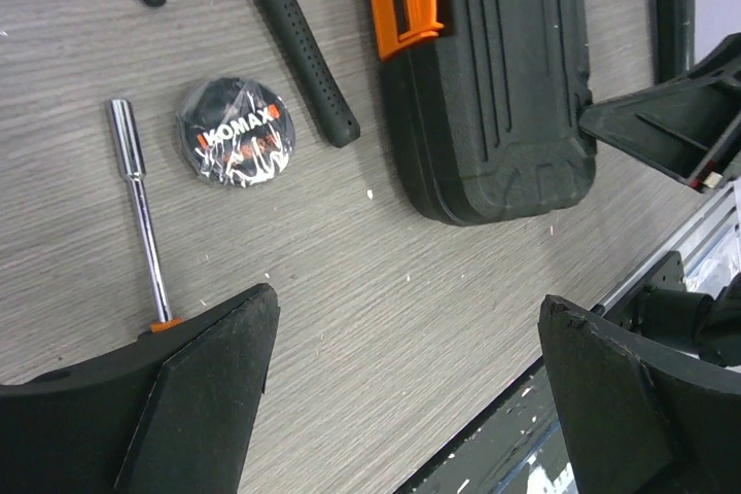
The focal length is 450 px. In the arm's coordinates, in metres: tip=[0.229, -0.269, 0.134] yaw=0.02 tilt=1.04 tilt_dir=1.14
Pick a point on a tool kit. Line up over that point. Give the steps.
Tool kit: pixel (485, 67)
Spot straight below the gripper: (278, 283)
Gap right in the picture ≈ 0.091 m
Gap up in the picture ≈ 0.122 m
Picture right, in the arm's axes = (cos(yaw), sin(yaw)) = (cos(0.02), sin(0.02)) = (1.000, 0.020)
Picture up, in the arm's axes = (-sin(yaw), cos(yaw)) = (-0.020, 1.000)
Move = gap right × picture right + gap up × picture up = 0.091 × (1.000, 0.020) + 0.122 × (-0.020, 1.000) = (0.089, 0.124) m
Goal = tip + move = (0.229, -0.269) + (0.089, 0.124) = (0.318, -0.145) m
Distance to move = √(0.089² + 0.124²) = 0.153 m
Already lined up (within 0.02 m)? 0.153 ≥ 0.02, so no
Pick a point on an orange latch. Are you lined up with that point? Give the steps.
Orange latch: pixel (396, 38)
Spot straight below the gripper: (278, 283)
Gap right in the picture ≈ 0.053 m
Gap up in the picture ≈ 0.139 m
Picture right, in the arm's axes = (cos(yaw), sin(yaw)) = (cos(0.02), sin(0.02)) = (1.000, 0.020)
Picture up, in the arm's axes = (-sin(yaw), cos(yaw)) = (-0.020, 1.000)
Move = gap right × picture right + gap up × picture up = 0.053 × (1.000, 0.020) + 0.139 × (-0.020, 1.000) = (0.050, 0.140) m
Goal = tip + move = (0.229, -0.269) + (0.050, 0.140) = (0.279, -0.129) m
Distance to move = √(0.050² + 0.140²) = 0.149 m
Lined up (within 0.02 m)? 0.149 ≥ 0.02, so no
